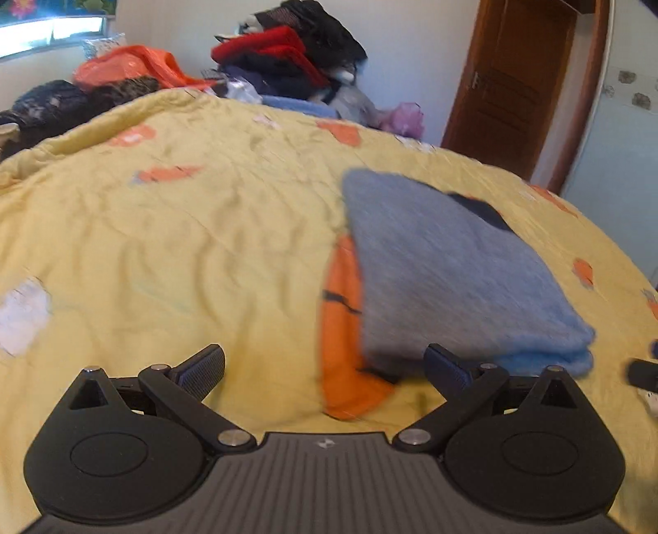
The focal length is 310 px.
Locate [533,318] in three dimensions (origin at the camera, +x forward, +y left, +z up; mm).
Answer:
(190, -155, -33)

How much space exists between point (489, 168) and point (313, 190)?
1.824ft

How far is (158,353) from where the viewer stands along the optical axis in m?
0.141

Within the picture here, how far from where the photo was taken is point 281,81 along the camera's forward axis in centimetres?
136.1

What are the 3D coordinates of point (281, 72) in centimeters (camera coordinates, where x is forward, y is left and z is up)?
(134.1, 22.8, 104.7)

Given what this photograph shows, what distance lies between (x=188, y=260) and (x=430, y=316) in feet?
0.537

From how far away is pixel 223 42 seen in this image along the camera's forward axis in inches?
54.52

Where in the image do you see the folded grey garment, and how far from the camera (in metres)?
(452, 270), 0.205 metres

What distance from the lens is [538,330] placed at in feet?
0.582

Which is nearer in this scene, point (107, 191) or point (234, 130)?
point (107, 191)

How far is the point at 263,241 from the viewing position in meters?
0.242

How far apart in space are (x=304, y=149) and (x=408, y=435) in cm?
44.9

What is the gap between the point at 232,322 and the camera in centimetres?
17.2

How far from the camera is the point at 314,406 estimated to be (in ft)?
0.464

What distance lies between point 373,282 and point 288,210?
0.454ft

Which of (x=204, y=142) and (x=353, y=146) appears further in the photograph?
(x=353, y=146)

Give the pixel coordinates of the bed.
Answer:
[164,246]

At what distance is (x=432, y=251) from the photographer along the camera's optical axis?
0.210m

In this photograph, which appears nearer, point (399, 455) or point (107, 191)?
point (399, 455)
